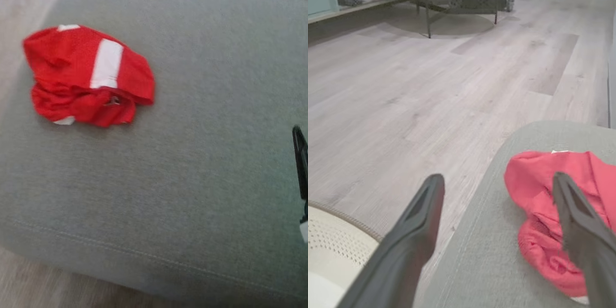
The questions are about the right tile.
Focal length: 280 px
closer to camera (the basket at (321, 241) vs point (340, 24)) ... The basket at (321, 241)
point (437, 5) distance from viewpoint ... 2.6 m
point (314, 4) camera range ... 1.8 m
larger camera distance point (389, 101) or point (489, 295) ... Point (389, 101)
